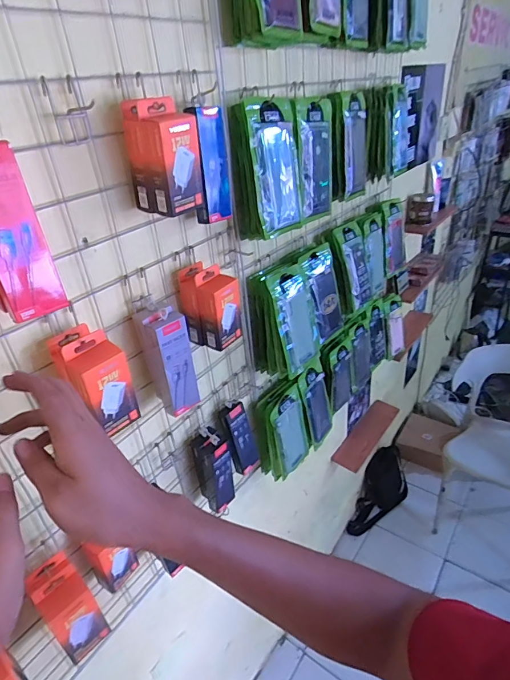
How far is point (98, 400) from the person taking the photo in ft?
1.603

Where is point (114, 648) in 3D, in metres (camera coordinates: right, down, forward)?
(-0.284, 0.626, 0.844)

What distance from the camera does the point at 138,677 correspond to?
861mm

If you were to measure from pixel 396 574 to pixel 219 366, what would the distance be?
1485 mm

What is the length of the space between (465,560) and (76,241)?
186.7 cm

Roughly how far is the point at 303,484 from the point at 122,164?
1.104 metres

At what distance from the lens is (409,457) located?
2.030 metres

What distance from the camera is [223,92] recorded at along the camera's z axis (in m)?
0.631

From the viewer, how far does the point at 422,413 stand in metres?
2.362

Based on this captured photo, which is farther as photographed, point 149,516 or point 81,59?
point 81,59

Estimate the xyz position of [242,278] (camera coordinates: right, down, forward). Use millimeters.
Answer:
(-23, -115, 783)

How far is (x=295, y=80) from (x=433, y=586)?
1.838 m

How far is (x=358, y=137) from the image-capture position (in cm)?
89.7

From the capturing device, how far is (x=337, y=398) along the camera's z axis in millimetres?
1166

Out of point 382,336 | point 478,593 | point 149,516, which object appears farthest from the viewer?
point 478,593

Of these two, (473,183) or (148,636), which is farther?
(473,183)

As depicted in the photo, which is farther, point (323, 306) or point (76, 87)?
point (323, 306)

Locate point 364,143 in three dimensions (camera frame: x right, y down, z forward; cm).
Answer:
(24.6, -44.3, 94.0)

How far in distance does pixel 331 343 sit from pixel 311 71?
23.95 inches

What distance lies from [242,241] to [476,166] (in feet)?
5.245

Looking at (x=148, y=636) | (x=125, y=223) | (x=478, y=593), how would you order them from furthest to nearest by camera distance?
(x=478, y=593) > (x=148, y=636) > (x=125, y=223)

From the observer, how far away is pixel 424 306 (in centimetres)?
200.4

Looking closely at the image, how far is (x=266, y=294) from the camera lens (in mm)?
779
